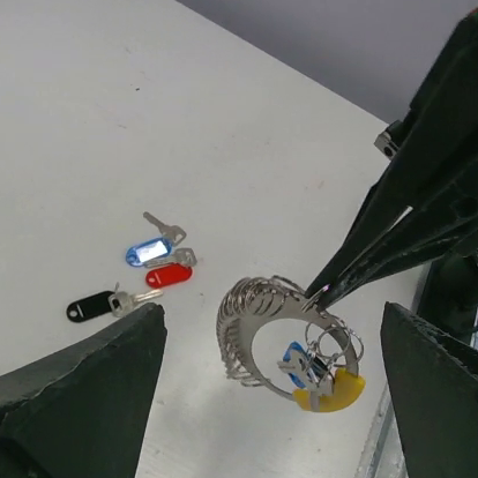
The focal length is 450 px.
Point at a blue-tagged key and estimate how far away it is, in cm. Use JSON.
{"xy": [159, 247], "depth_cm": 47.8}
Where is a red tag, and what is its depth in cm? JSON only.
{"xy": [170, 275], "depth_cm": 46.6}
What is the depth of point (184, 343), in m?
0.435
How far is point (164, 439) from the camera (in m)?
0.385
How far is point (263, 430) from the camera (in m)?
0.414
